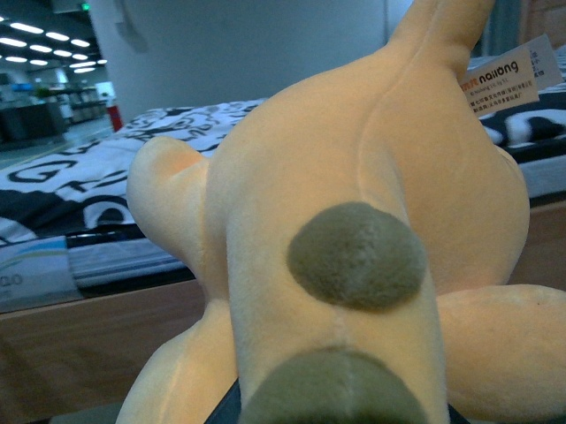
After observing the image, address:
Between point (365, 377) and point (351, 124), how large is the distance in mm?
65

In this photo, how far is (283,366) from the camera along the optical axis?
61 millimetres

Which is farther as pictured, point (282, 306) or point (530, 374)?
point (530, 374)

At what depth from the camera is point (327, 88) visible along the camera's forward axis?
108 mm

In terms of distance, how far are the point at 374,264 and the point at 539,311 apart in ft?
0.239

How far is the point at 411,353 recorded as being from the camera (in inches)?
2.42

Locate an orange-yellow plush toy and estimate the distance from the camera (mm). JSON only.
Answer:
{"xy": [354, 221], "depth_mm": 65}

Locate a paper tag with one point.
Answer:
(510,79)

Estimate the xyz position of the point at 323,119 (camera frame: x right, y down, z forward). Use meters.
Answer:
(0.011, -0.026, 0.096)

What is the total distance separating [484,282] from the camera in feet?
0.379

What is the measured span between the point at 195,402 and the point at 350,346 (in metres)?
0.061

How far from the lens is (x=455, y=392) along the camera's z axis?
99 mm

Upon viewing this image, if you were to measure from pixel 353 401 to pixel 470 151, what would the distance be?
93 mm

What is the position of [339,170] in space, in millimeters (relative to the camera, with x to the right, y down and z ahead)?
(13, -10, 80)

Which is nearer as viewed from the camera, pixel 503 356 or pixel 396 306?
pixel 396 306

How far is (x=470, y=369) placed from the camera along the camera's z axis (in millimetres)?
98

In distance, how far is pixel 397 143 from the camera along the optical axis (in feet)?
0.340

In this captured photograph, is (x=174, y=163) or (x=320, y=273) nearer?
(x=320, y=273)

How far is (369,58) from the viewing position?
0.123 meters
